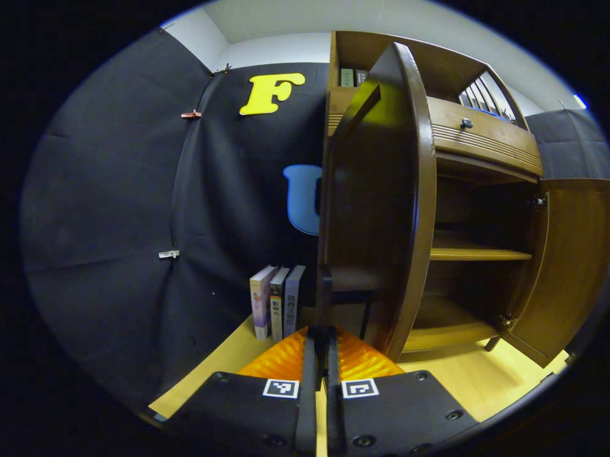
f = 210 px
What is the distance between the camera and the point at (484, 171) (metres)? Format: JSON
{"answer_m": 0.328}
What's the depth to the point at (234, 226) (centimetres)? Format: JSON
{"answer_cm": 84.6}
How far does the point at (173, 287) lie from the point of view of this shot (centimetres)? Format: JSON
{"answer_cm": 75.7}
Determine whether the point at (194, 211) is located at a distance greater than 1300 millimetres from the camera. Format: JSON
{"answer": false}
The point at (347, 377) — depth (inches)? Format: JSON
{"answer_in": 2.5}
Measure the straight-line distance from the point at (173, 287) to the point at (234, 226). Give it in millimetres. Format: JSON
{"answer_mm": 446}
